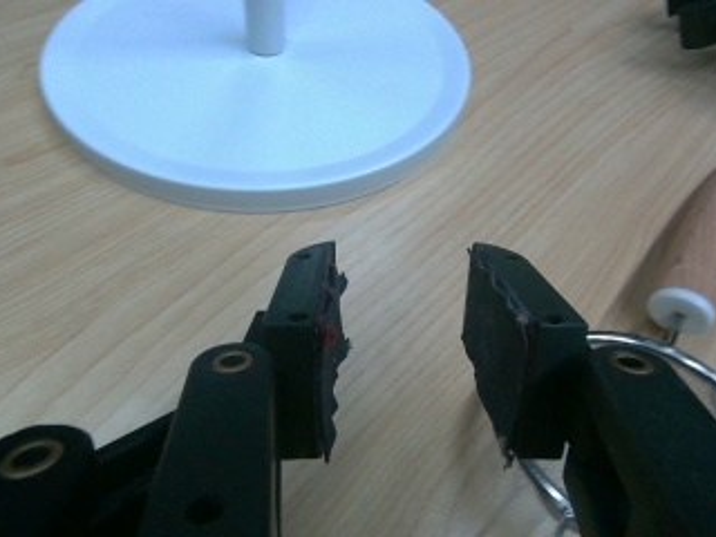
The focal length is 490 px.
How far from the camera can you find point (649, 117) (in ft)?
0.850

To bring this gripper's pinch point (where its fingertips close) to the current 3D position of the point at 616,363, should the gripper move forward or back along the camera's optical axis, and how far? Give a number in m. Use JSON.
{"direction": "back", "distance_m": 0.041}

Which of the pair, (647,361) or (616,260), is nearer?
(647,361)

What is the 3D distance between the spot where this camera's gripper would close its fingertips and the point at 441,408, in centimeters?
6.3

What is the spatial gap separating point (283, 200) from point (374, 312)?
2.32 inches

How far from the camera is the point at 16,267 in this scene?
0.172 metres

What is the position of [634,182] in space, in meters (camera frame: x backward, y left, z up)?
(-0.227, -0.130, 0.041)

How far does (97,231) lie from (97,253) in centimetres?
1.1

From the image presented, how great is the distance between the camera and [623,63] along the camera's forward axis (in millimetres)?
290

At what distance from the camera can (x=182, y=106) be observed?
0.217 meters

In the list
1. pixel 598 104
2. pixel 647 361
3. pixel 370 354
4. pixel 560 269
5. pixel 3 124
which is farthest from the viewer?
pixel 598 104

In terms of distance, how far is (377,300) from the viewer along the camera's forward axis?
0.580ft

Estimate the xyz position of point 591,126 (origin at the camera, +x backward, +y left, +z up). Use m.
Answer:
(-0.250, -0.121, 0.074)

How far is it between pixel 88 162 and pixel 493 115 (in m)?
0.192

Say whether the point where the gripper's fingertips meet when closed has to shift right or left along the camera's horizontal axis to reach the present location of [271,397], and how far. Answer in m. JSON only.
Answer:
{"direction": "left", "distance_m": 0.022}

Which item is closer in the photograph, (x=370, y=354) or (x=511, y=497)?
(x=511, y=497)

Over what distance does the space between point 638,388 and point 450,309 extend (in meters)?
0.112

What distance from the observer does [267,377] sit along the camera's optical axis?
0.069 m

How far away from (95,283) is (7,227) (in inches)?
1.80

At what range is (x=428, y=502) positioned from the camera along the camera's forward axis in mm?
138

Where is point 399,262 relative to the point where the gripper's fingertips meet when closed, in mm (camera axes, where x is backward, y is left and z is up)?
(-76, -6, 4)

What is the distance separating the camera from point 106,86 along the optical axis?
22.1 cm

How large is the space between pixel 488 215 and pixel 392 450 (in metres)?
0.108

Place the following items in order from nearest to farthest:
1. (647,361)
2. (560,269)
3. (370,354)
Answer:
(647,361)
(370,354)
(560,269)

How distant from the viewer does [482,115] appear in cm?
24.7

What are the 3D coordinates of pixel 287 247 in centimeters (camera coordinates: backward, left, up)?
(-18.7, 2.7, 0.8)

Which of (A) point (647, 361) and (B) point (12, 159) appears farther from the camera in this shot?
(B) point (12, 159)
